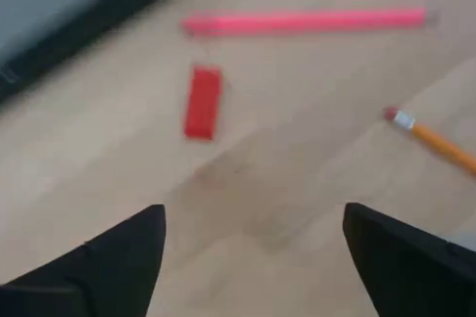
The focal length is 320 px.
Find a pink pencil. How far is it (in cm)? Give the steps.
Position in the image: (304, 22)
Endpoints: (181, 27), (430, 17)
Span in the image = sqrt((430 - 181)^2 + (27 - 17)^2) = 249 px
Physical span ≈ 18.1 cm
Depth = focal length * physical span / span in the image = 320 * 18.1 / 249 = 23.3 cm
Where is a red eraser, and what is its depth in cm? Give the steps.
Position in the image: (203, 102)
Endpoints: (197, 139), (209, 65)
Span in the image = sqrt((209 - 197)^2 + (139 - 65)^2) = 75 px
Physical span ≈ 5.2 cm
Depth = focal length * physical span / span in the image = 320 * 5.2 / 75 = 22.2 cm
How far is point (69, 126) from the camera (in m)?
0.22
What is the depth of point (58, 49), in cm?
20.5
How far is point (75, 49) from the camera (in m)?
0.21
